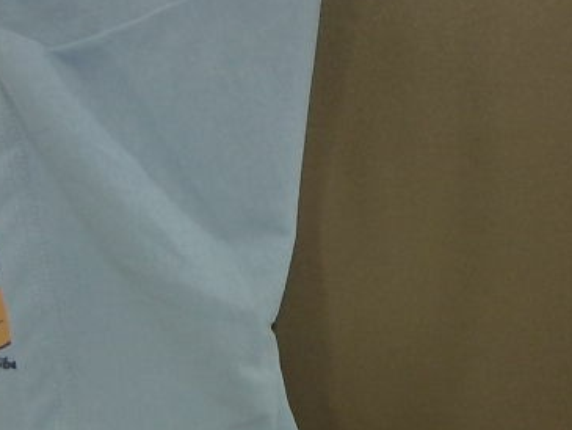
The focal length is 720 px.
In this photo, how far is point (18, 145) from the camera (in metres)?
0.31

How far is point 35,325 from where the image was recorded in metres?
0.30

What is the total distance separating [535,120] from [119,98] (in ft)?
0.56

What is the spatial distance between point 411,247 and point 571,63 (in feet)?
0.32

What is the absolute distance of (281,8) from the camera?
0.30 m

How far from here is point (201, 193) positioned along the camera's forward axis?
300 mm

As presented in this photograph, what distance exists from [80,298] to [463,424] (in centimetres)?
16.4

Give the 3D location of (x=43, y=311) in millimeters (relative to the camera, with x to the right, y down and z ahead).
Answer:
(-101, 40, 304)

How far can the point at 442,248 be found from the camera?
0.951 feet

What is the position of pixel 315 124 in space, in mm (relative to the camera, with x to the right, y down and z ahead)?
(12, -37, 297)

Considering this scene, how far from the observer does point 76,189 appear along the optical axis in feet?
1.00

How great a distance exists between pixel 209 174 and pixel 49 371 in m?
0.10

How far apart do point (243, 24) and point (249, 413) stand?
0.519 feet

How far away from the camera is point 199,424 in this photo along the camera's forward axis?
29.2 centimetres

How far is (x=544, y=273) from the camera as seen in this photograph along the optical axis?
0.938 feet

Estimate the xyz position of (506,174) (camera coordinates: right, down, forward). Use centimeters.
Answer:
(8.9, -1.6, 28.8)

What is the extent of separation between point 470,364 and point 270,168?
113 millimetres

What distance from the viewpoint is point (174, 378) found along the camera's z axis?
0.29 meters
